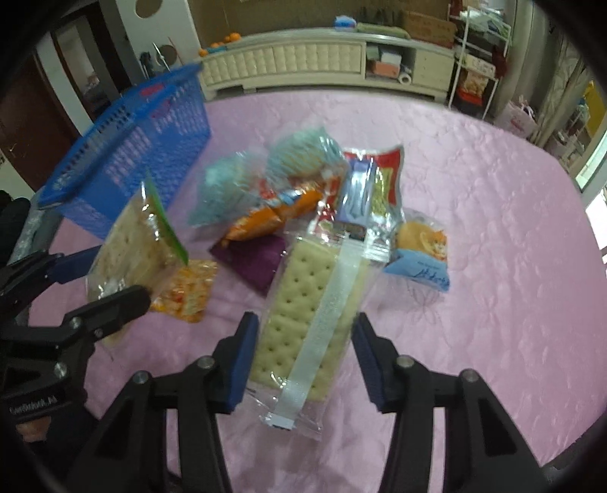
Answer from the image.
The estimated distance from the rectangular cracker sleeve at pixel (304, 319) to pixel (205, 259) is 0.146 metres.
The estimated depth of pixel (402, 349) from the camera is 0.158 metres.
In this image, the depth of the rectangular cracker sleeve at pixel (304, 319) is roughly 0.101 metres.
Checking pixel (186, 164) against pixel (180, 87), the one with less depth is pixel (180, 87).
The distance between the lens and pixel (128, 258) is 0.099 metres.
